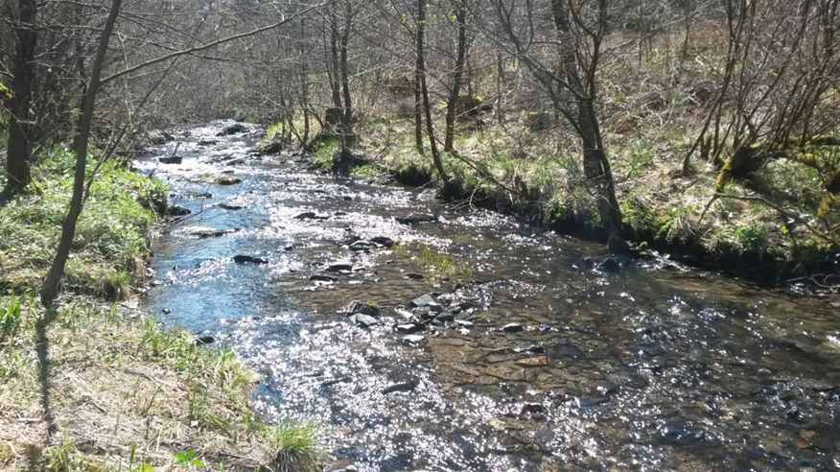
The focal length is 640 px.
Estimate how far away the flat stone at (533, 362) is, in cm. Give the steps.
Endpoints: (515, 363), (547, 360)
True size ≈ 37.3 cm
Apparent size = √((547 - 515)² + (363 - 360)²) = 32 px
Distance from the camera = focal length · true size / apparent size = 640 · 37.3 / 32 = 746.0 cm
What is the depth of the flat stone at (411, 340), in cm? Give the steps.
Endpoints: (400, 338), (425, 338)
True size ≈ 31.1 cm
Apparent size = 425 - 400 = 25 px
Distance from the camera = focal length · true size / apparent size = 640 · 31.1 / 25 = 796.2 cm
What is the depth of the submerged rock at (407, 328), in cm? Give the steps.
Endpoints: (395, 327), (423, 327)
True size ≈ 36.9 cm
Apparent size = 423 - 395 = 28 px
Distance from the camera = focal length · true size / apparent size = 640 · 36.9 / 28 = 843.4 cm
